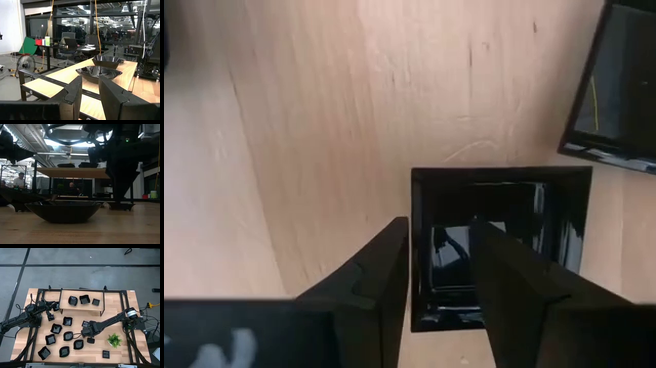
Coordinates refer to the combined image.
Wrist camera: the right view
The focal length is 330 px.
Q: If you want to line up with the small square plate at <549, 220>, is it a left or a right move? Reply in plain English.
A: Right, judging by the image.
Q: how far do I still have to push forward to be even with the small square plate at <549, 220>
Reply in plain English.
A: 18 mm or so.
